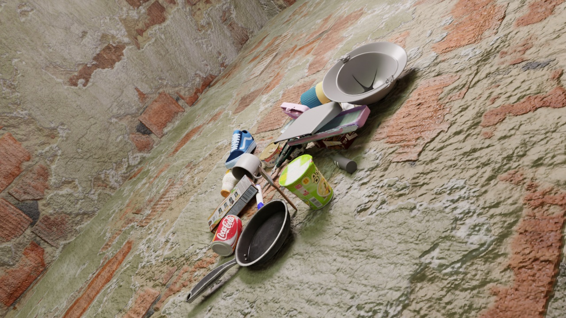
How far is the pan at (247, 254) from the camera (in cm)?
100.2
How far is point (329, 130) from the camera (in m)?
1.075
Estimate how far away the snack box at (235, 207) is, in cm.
124.9
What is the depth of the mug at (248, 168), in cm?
133.4
